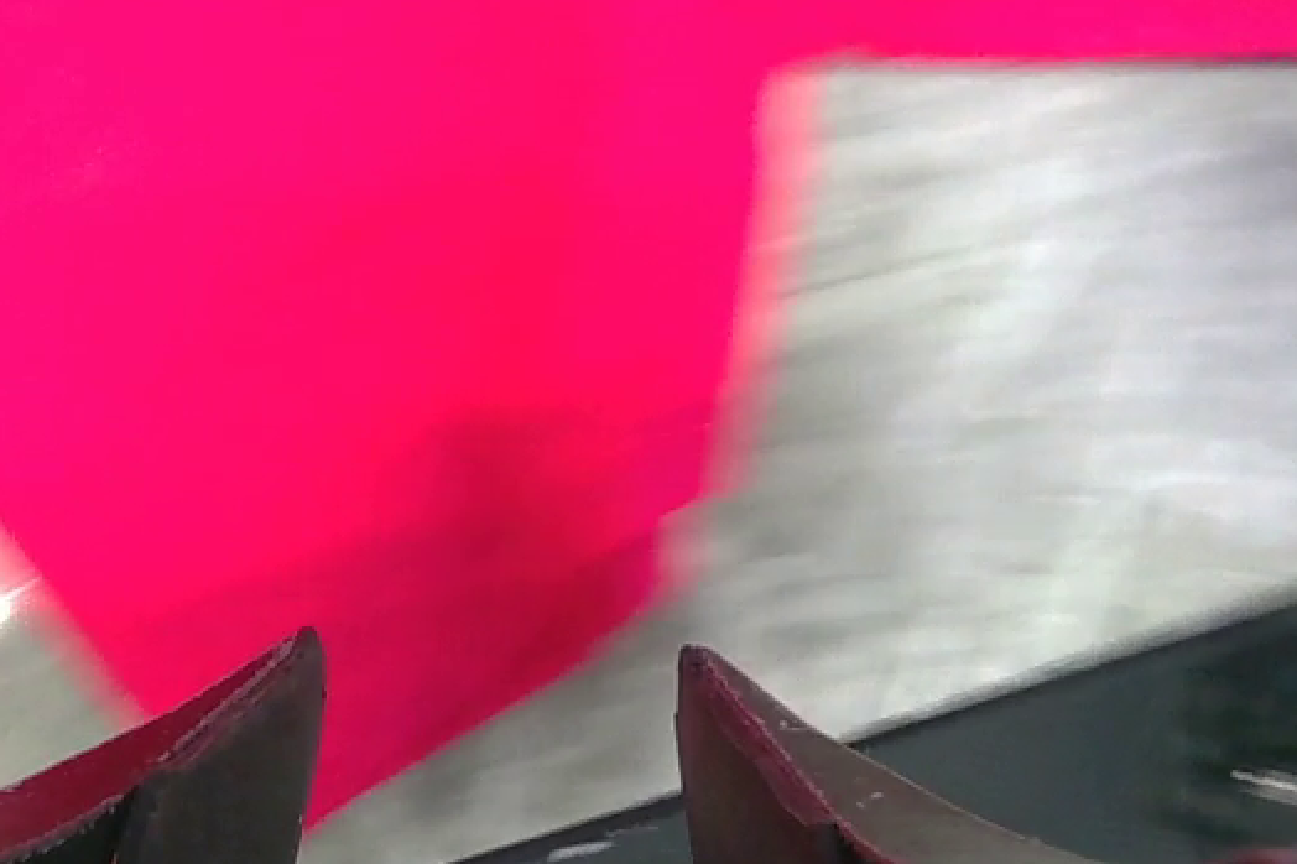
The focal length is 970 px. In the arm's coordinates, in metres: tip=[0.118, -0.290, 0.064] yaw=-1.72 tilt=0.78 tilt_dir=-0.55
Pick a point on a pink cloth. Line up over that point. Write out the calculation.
Pink cloth: pixel (300, 283)
Spot straight below the gripper: (415, 592)
Offset right in the picture ≈ -0.022 m
Offset up in the picture ≈ 0.059 m
Picture right, in the arm's axes = (cos(yaw), sin(yaw)) = (cos(-1.72), sin(-1.72)) = (-0.149, -0.989)
Picture up, in the arm's axes = (-sin(yaw), cos(yaw)) = (0.989, -0.149)
Move = offset right · picture right + offset up · picture up = -0.022 · (-0.149, -0.989) + 0.059 · (0.989, -0.149) = (0.062, 0.013) m
Target = tip + move = (0.118, -0.290) + (0.062, 0.013) = (0.180, -0.277) m
Length of the move = √(0.062² + 0.013²) = 0.063 m
Already lined up (within 0.02 m)? 0.063 ≥ 0.02, so no
